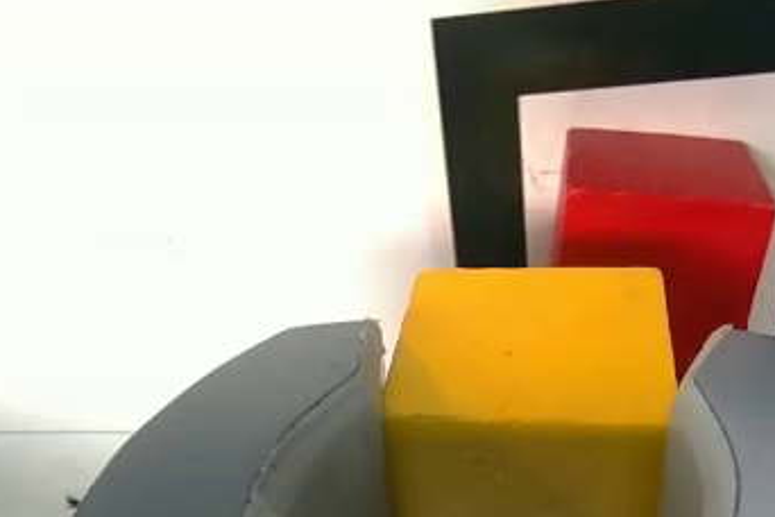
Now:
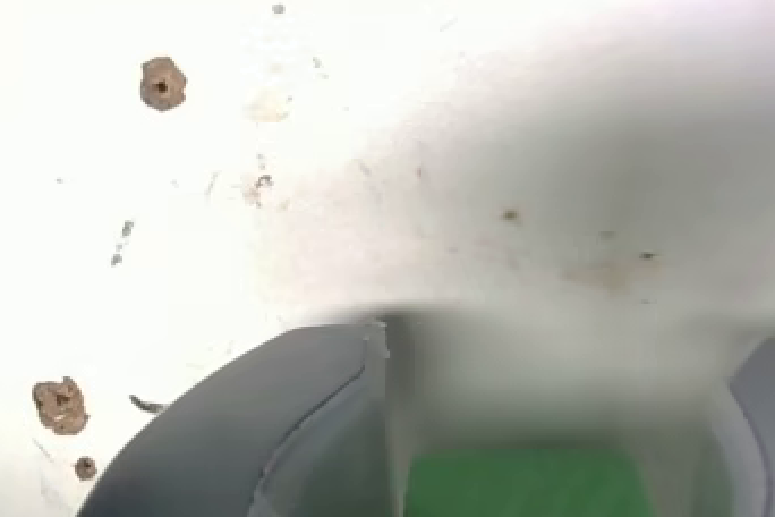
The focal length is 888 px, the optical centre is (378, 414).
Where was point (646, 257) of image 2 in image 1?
out of view
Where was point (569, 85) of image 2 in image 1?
out of view
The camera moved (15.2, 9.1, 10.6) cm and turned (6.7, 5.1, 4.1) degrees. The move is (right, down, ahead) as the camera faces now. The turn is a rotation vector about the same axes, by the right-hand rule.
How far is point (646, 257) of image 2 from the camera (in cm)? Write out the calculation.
Match in image 1: out of view, so can't triangulate
Depth: about 15.0 cm
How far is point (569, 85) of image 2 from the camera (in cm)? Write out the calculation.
Match in image 1: out of view, so can't triangulate
Depth: about 13.7 cm
